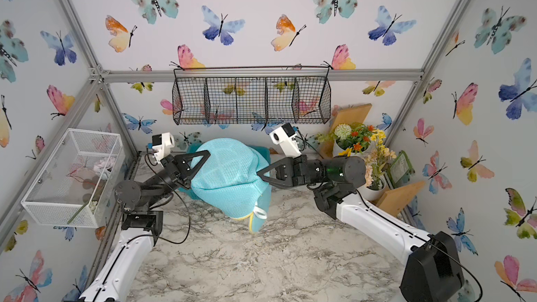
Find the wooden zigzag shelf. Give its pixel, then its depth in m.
(356, 115), 0.999 m
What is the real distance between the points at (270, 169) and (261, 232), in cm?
45.7
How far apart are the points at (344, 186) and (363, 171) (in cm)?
4.9
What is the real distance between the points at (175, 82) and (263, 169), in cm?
57.6
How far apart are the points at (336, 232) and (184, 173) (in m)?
0.647
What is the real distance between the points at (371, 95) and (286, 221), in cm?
60.3
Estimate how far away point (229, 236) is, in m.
0.971
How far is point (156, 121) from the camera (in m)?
1.137
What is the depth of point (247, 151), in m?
0.607
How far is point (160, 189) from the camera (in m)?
0.599
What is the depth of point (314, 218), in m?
1.018
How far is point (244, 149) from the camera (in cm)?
61.0
